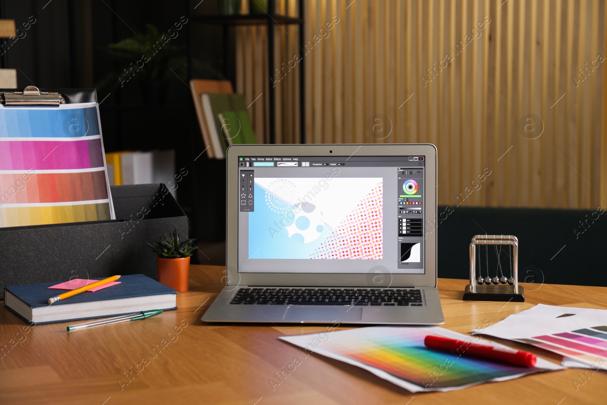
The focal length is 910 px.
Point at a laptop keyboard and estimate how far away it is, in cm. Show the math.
Location: (326, 297)
Edge pixels: (233, 297), (421, 298)
Span in the image = √((421 - 233)² + (298 - 297)²) = 188 px
Real span ≈ 27.3 cm
Distance = focal length · real span / span in the image = 910 · 27.3 / 188 = 132.1 cm
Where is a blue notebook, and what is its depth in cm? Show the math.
Location: (89, 301)
Edge pixels: (4, 304), (175, 295)
Span in the image = √((175 - 4)² + (304 - 295)²) = 171 px
Real span ≈ 24.2 cm
Distance = focal length · real span / span in the image = 910 · 24.2 / 171 = 128.8 cm
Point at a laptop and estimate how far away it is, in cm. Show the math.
Location: (329, 235)
Edge pixels: (227, 242), (435, 229)
Span in the image = √((435 - 227)² + (242 - 229)²) = 208 px
Real span ≈ 31.7 cm
Distance = focal length · real span / span in the image = 910 · 31.7 / 208 = 138.7 cm
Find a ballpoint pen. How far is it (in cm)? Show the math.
Location: (116, 319)
Edge pixels: (67, 329), (162, 311)
Span in the image = √((162 - 67)² + (329 - 311)²) = 97 px
Real span ≈ 13.4 cm
Distance = focal length · real span / span in the image = 910 · 13.4 / 97 = 125.7 cm
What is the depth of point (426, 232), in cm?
137.9
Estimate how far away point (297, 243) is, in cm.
139.1
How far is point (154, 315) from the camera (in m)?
1.292
